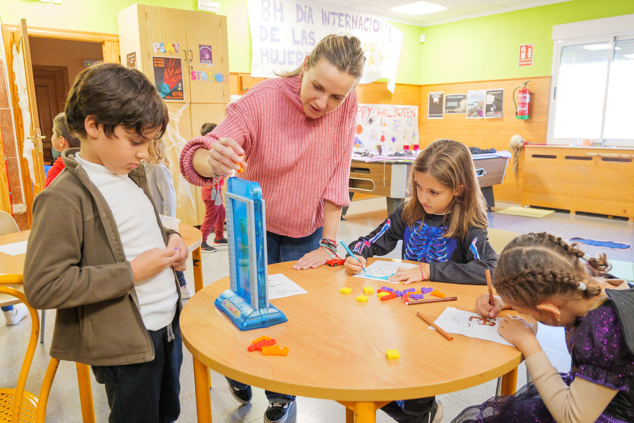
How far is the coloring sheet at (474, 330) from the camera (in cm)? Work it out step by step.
Edges: (434, 321), (512, 345)
Physical span across the line of sight ≈ 18.6 cm
Apparent span = √((512 - 434)² + (345 - 321)²) = 82 px
Focal length ≈ 440 px
Distance from the camera = focal length × physical span / apparent span = 440 × 18.6 / 82 = 99.8 cm
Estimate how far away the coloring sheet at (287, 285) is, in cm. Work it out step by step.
Edges: (268, 297), (307, 291)
Physical span across the line of sight ≈ 10.8 cm
Apparent span = √((307 - 268)² + (297 - 291)²) = 39 px
Distance from the camera = focal length × physical span / apparent span = 440 × 10.8 / 39 = 121.8 cm
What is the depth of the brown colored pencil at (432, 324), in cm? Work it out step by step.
Edges: (417, 312), (452, 340)
Physical span across the line of sight ≈ 10.1 cm
Apparent span = √((452 - 417)² + (340 - 312)²) = 45 px
Distance from the camera = focal length × physical span / apparent span = 440 × 10.1 / 45 = 98.8 cm
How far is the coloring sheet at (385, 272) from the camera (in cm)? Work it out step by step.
Edges: (353, 276), (416, 265)
Physical span across the line of sight ≈ 20.6 cm
Apparent span = √((416 - 353)² + (276 - 265)²) = 64 px
Distance from the camera = focal length × physical span / apparent span = 440 × 20.6 / 64 = 141.6 cm
